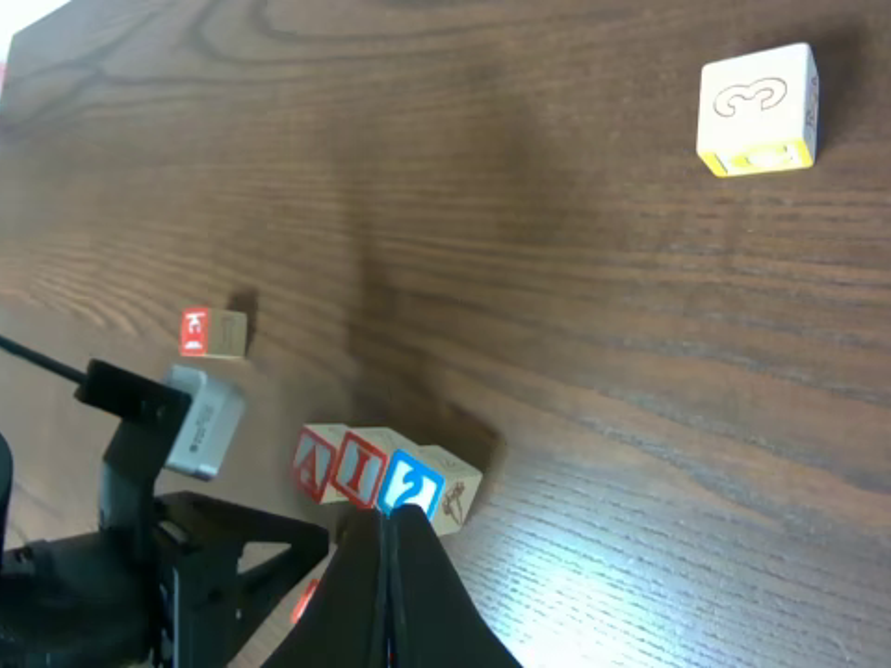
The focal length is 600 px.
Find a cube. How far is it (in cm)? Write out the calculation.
Pixel: (760, 86)
Edges: (750, 55), (764, 171)
Size in pixels = sqrt((764 - 750)^2 + (171 - 55)^2) = 117 px
Real size ≈ 3.8 cm
Depth = focal length * real size / size in pixels = 600 * 3.8 / 117 = 19.5 cm
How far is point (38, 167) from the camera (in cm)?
69.4
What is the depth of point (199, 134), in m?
0.463
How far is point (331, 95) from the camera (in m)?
0.365
